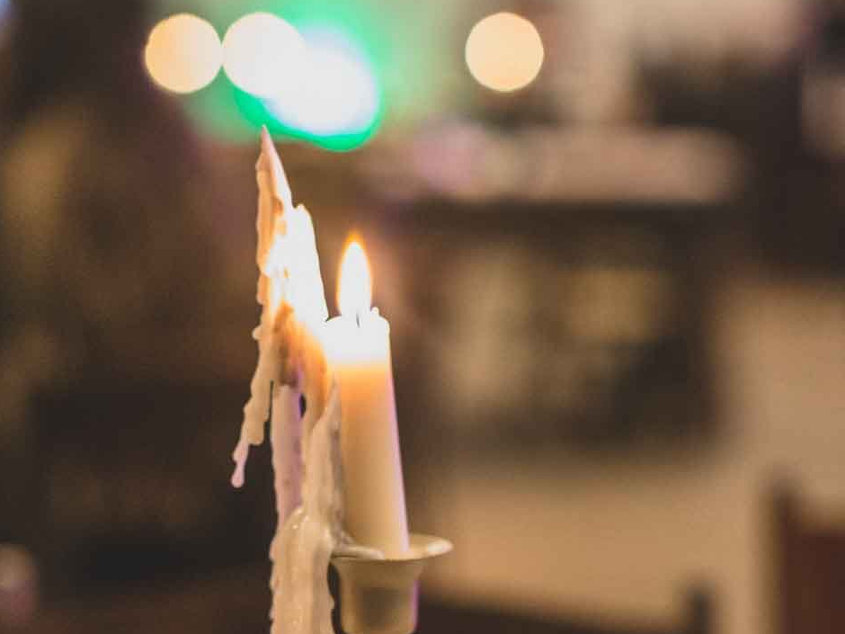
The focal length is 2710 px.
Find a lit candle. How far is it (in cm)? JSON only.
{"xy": [367, 410], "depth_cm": 80.9}
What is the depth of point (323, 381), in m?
0.817
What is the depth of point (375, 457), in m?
0.811
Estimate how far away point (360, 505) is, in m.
0.815
